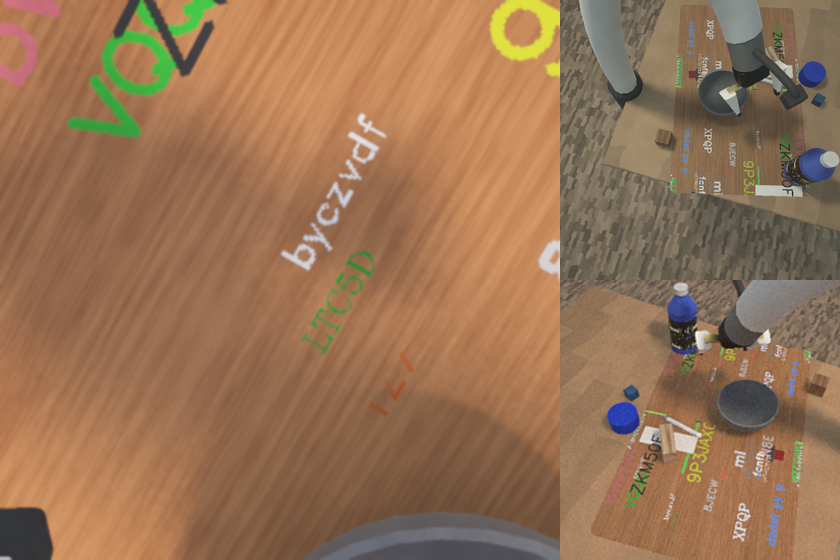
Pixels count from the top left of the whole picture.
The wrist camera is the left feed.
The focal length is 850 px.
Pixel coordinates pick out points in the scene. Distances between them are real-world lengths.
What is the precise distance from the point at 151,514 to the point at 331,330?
0.08 m

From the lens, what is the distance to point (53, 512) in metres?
0.27

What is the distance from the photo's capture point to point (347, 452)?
0.838 feet

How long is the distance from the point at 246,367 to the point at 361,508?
55mm

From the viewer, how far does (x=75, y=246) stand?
0.843 ft

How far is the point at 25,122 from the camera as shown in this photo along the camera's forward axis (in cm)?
25.5

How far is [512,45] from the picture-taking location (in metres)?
0.24

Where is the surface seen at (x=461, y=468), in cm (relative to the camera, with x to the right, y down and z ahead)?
(5.3, 5.6, 25.3)

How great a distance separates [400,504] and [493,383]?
0.05m

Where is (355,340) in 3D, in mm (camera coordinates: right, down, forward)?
(22, 18, 252)

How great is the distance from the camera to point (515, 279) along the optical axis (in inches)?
9.67

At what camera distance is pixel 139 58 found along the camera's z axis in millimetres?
249

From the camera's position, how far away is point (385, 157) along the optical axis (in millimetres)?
246

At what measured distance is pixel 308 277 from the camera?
251 millimetres

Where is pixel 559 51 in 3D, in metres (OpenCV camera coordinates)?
(0.077, -0.063, 0.238)
